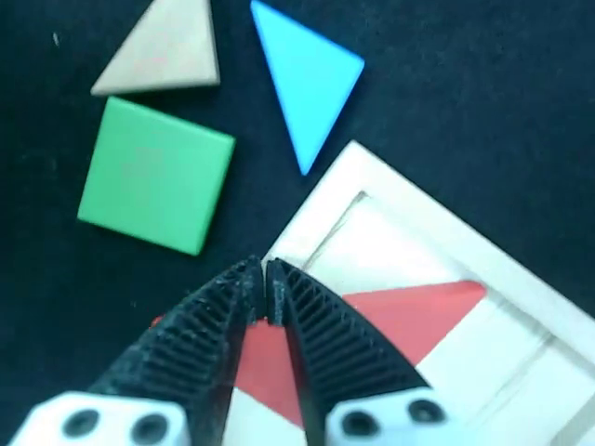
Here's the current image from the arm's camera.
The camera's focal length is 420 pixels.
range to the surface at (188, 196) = 0.140 m.
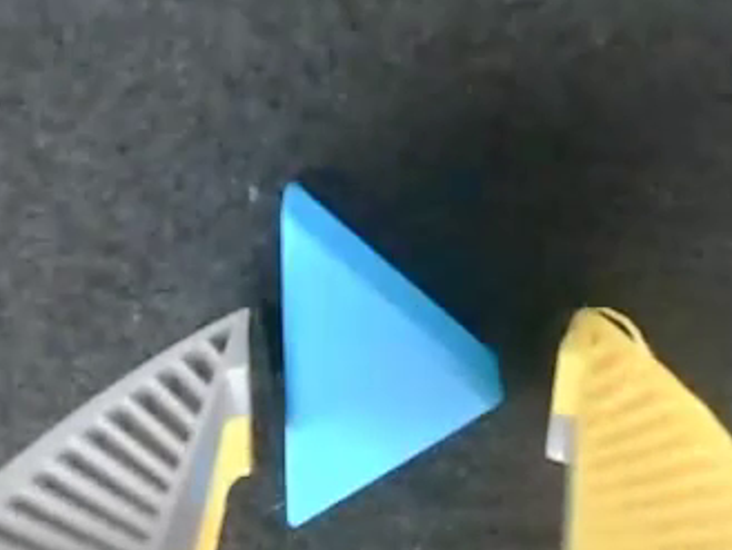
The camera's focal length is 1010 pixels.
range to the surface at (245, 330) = 0.123 m.
